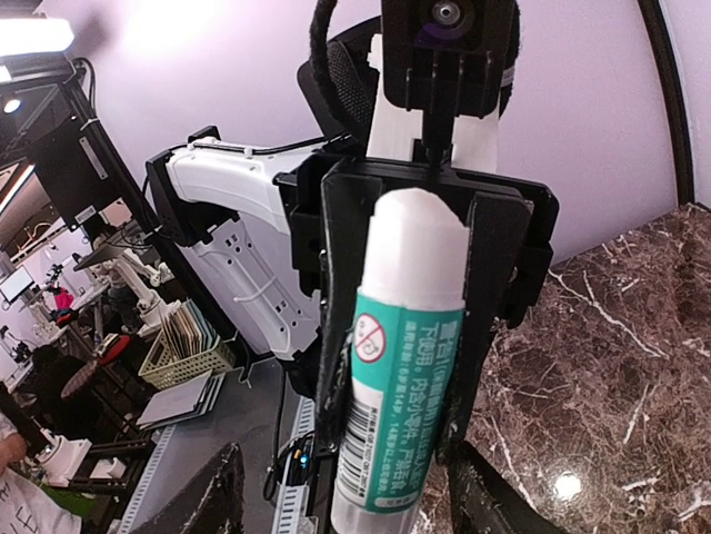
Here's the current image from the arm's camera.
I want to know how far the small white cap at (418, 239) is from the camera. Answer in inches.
~2.9 inches
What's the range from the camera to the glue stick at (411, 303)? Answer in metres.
~0.072 metres
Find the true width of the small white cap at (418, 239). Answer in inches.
~0.8 inches
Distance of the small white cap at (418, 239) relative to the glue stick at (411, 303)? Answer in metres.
~0.012 metres
